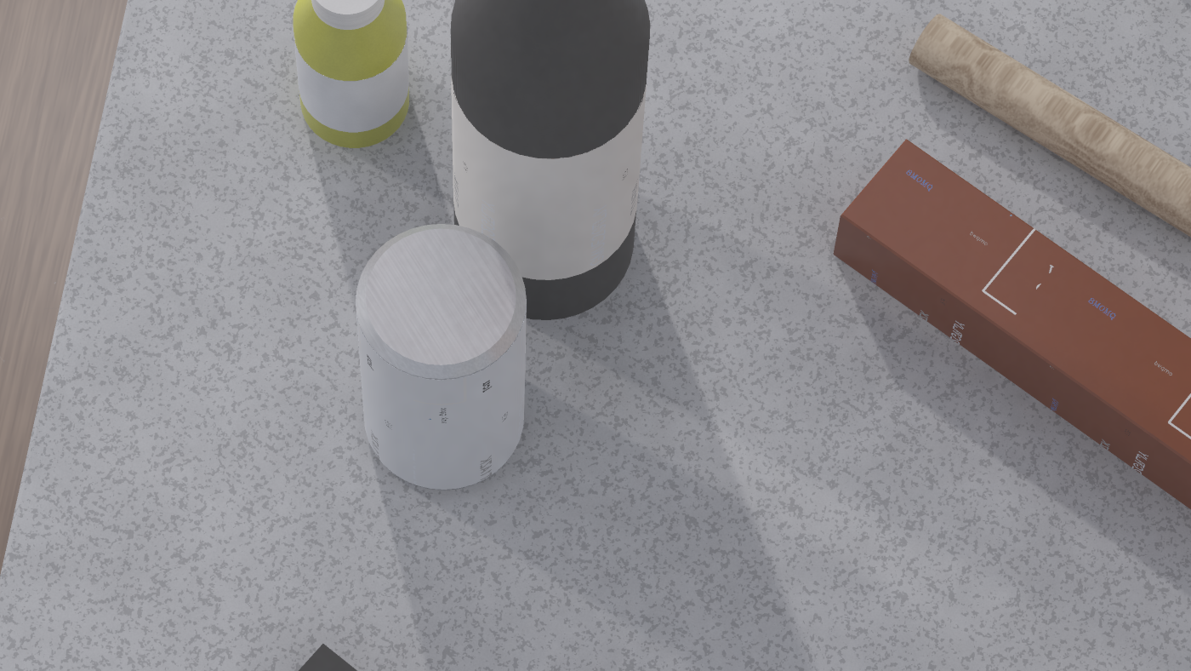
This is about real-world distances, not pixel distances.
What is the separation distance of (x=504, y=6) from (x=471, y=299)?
0.126 meters

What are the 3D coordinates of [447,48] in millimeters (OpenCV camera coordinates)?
(-64, -124, 1712)

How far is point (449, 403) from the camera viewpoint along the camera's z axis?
154.2 centimetres

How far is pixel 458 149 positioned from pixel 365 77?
0.085 meters

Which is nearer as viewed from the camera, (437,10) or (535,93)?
(535,93)

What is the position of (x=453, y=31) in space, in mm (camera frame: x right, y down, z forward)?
(-54, -115, 1503)

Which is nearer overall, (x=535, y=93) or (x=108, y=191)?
(x=535, y=93)

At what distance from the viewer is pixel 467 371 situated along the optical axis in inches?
59.87

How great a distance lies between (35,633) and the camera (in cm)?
159.8

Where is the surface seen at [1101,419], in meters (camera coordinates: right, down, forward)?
(0.207, 0.034, 1.623)

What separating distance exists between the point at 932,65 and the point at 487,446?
0.871 feet

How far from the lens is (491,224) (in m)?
1.593

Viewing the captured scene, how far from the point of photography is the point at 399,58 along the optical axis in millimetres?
1643

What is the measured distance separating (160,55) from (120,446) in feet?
0.598

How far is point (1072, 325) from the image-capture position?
1623 mm

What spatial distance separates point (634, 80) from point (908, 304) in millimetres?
216

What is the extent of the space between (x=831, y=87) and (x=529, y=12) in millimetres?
280

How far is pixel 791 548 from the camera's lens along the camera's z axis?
1.622 metres

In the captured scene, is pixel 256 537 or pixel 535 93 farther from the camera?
pixel 256 537

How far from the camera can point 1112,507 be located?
64.27 inches

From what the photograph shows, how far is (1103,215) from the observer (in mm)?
1687
